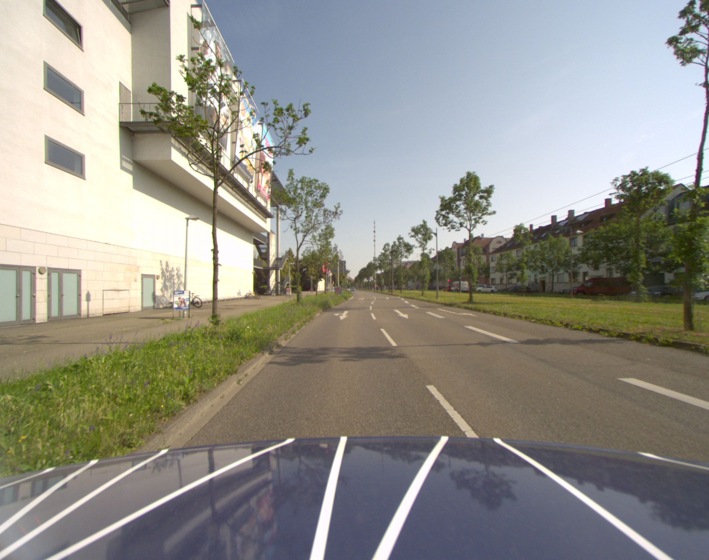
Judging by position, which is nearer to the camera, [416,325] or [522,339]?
[522,339]

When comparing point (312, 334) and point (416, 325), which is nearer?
point (312, 334)

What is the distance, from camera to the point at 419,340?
8933 mm

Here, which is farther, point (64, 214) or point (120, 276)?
point (120, 276)

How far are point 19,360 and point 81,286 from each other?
28.3 feet

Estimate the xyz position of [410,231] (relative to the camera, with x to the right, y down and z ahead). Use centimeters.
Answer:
(613, -533, 3329)

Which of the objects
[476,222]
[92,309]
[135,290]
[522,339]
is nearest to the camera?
[522,339]

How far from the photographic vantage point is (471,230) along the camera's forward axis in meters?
20.6

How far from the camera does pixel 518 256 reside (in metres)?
72.0

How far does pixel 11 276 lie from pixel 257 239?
105 ft

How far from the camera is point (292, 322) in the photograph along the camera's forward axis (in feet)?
34.9

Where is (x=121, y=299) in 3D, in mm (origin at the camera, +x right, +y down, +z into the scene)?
(-12303, 1059, 15251)

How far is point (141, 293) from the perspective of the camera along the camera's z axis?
664 inches

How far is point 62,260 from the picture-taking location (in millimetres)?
12128

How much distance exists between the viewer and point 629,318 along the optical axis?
11.9m

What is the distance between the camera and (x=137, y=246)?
1660cm

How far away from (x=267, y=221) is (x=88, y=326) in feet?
89.0

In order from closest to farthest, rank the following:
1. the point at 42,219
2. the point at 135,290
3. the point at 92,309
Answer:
the point at 42,219, the point at 92,309, the point at 135,290

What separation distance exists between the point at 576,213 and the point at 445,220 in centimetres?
5560

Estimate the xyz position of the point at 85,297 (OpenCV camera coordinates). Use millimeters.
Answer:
(-12279, 814, 13150)

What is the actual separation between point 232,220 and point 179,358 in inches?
1091

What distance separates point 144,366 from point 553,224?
76.6 meters

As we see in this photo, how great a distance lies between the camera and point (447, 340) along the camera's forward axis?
892cm
